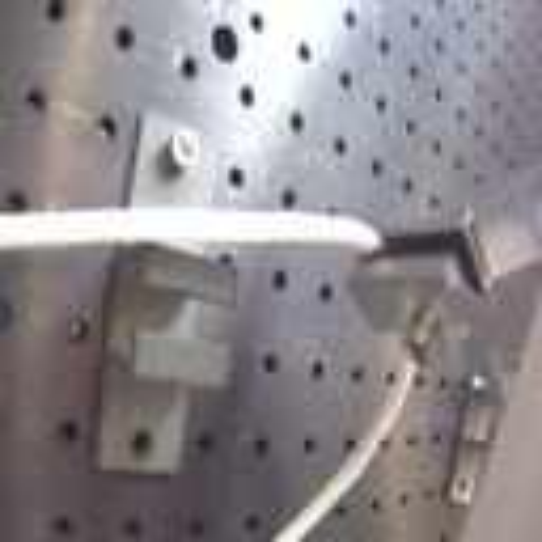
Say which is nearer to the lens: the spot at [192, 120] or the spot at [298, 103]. spot at [192, 120]
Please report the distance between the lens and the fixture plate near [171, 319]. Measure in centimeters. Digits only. 14.3
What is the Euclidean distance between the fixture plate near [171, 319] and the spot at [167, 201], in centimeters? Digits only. 2.9
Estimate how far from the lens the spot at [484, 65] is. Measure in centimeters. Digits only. 27.8
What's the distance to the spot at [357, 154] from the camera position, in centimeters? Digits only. 19.8
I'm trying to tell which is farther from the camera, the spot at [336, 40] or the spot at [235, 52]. spot at [336, 40]
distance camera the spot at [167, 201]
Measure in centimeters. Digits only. 14.2
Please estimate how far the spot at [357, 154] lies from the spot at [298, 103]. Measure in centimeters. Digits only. 3.7
